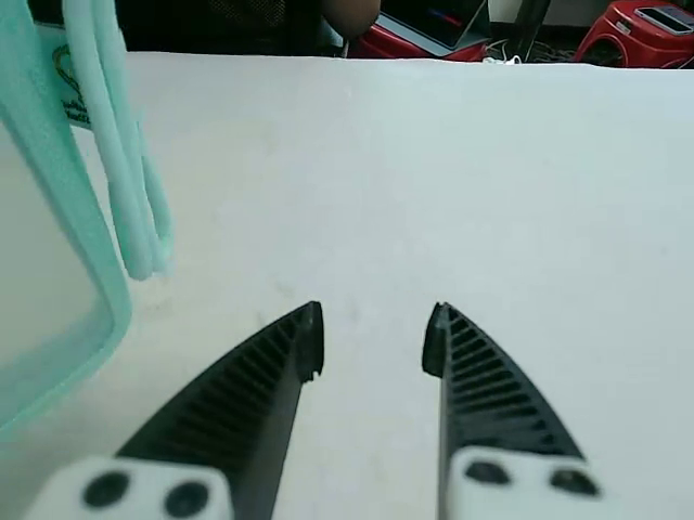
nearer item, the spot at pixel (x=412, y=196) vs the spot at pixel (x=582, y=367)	The spot at pixel (x=582, y=367).
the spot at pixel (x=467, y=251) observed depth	31.8 cm.
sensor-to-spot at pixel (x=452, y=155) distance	39.7 cm.
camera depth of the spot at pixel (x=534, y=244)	33.3 cm.
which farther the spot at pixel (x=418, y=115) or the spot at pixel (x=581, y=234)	The spot at pixel (x=418, y=115).
